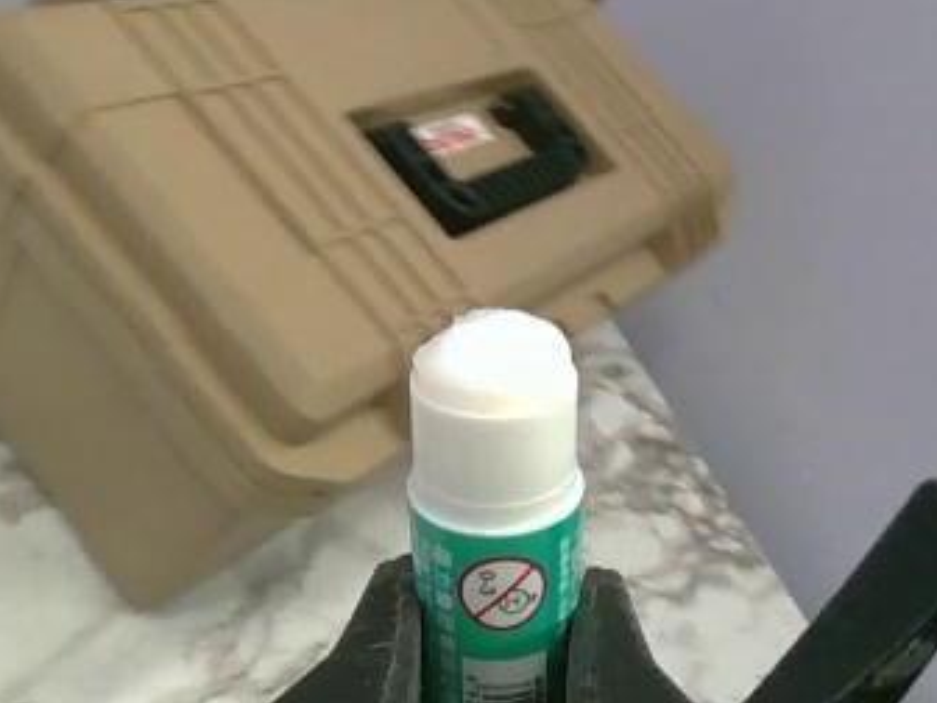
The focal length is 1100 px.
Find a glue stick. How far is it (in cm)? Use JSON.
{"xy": [492, 383], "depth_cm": 11.0}
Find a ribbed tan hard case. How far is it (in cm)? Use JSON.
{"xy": [213, 202], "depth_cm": 42.8}
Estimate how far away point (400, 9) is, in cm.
58.0
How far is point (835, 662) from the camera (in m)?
0.216
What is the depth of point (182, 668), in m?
0.553
